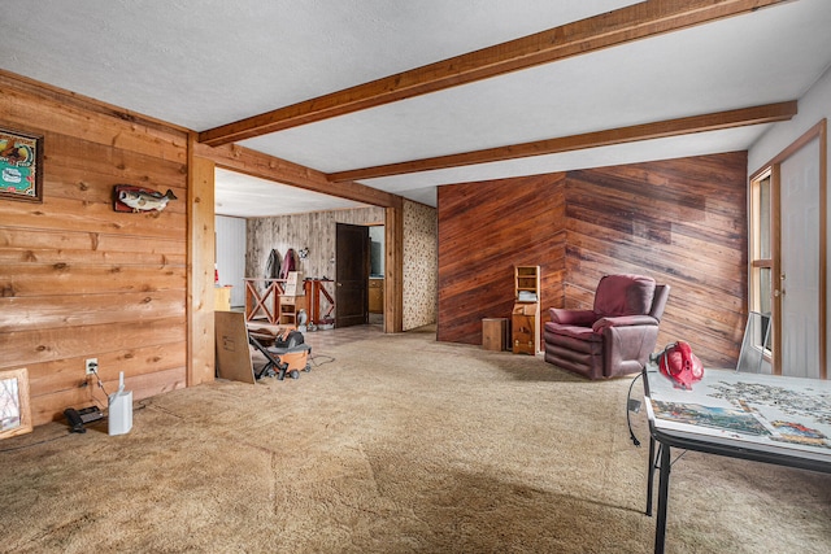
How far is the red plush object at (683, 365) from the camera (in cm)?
168.9
